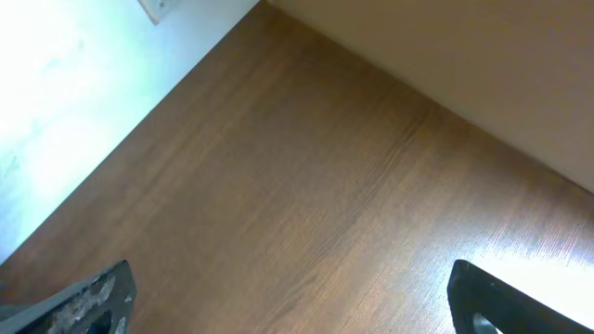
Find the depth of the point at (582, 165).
Roughly 45.4 cm.
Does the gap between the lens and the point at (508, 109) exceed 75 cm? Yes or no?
No
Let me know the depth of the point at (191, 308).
Maybe 46.0 cm.
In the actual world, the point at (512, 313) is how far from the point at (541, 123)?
Roughly 50.2 cm in a straight line.
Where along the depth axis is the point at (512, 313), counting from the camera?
Close to 6.5 cm.
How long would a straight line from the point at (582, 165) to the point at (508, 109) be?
I'd say 13.8 cm.
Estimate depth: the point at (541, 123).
That's 44.1 cm.
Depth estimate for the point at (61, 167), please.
I'd say 48.0 cm.
